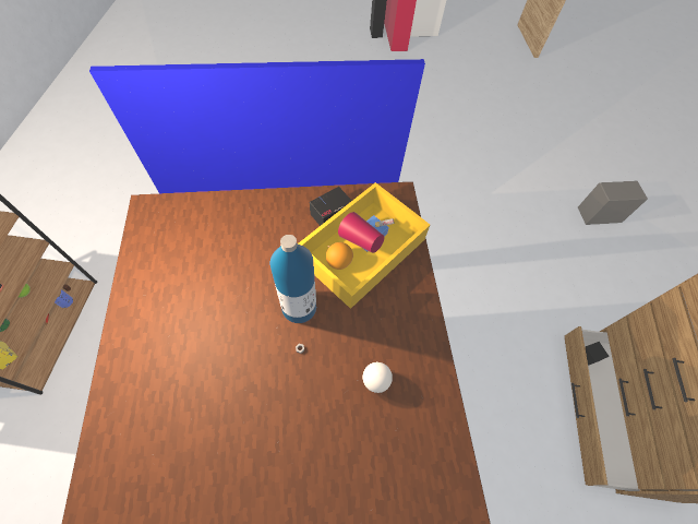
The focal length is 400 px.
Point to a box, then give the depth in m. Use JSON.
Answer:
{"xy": [328, 204], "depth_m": 1.113}

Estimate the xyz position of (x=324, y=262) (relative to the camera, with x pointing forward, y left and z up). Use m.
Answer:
(1.086, 0.066, -0.001)

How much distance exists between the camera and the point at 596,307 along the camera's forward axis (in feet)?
6.89

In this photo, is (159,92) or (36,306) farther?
(36,306)

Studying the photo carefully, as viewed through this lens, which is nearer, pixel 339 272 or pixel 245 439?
pixel 245 439

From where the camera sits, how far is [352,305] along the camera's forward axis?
40.12 inches

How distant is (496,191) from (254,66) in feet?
5.98

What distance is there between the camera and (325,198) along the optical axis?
1.12 meters

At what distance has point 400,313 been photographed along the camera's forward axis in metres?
1.02

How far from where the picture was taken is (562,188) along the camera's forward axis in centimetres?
249.6

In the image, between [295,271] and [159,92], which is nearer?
[295,271]

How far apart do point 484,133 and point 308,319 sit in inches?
87.59

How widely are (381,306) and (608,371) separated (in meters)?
1.51

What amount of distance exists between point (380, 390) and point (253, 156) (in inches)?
33.36

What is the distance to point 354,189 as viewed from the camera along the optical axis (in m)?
1.22

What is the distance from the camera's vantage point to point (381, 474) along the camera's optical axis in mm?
845

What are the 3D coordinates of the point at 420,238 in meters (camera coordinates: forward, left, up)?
(1.092, -0.194, 0.064)

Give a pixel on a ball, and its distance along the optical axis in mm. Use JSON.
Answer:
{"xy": [377, 377], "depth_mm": 879}

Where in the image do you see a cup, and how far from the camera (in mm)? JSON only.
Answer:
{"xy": [360, 233], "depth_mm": 1011}

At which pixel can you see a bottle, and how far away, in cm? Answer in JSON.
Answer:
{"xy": [295, 280], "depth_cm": 79.9}

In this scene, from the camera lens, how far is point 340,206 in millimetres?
1111
